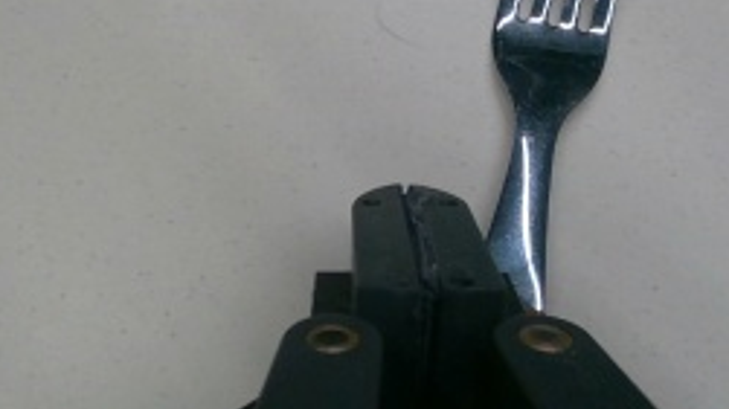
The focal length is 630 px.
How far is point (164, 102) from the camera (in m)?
0.130
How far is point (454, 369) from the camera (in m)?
0.076
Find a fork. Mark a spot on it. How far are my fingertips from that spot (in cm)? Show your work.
Where the fingertips would meet: pixel (399, 247), depth: about 11.2 cm
Fork: pixel (550, 39), depth: about 13.5 cm
Forward = object depth - fingertip depth = 13.5 - 11.2 = 2.3 cm
Right of the fingertips: about 3.4 cm
Down from the fingertips: about -4.3 cm
Straight-line distance = sqrt(forward^2 + right^2 + down^2) = sqrt(2.3^2 + 3.4^2 + (-4.3)^2) = 5.9 cm
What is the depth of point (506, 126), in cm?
12.7
